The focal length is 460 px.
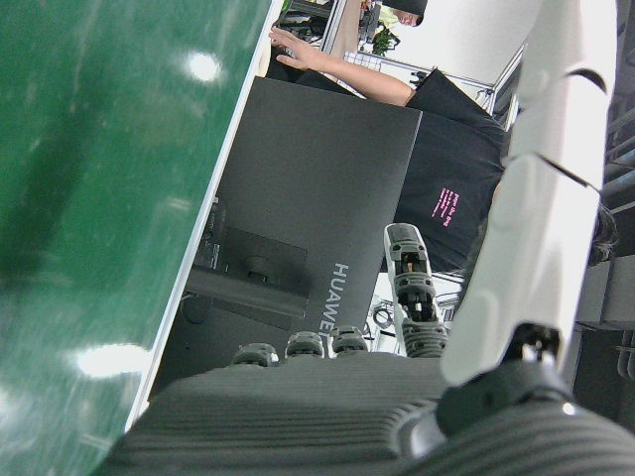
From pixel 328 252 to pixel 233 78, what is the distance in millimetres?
385

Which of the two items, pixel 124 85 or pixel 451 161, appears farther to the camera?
pixel 451 161

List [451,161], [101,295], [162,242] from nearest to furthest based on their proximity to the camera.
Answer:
[101,295]
[162,242]
[451,161]

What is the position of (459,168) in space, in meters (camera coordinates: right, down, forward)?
(0.372, -0.194, 1.216)

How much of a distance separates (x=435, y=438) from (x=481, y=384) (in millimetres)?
11

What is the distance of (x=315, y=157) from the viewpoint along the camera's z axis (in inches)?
24.09

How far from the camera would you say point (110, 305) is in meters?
0.185

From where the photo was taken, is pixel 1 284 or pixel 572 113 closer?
pixel 572 113

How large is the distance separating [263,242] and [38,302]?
50.5 cm

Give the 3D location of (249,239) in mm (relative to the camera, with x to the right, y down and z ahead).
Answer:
(-97, -3, 646)

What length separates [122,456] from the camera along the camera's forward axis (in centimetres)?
7.4

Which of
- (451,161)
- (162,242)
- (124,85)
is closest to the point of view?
(124,85)

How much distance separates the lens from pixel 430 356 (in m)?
0.160

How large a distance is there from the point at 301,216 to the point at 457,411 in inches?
21.96

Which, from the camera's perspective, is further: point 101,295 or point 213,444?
point 101,295

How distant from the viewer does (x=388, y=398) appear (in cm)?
8.3

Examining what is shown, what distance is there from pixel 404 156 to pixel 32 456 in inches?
20.17

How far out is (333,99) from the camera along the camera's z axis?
1.958 feet

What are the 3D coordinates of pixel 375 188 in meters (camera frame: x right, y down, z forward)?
(0.074, -0.069, 0.601)

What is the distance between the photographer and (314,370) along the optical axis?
0.094m

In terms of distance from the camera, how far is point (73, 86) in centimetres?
12.4

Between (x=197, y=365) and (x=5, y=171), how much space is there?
63.4 centimetres

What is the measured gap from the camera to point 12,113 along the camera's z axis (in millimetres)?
106
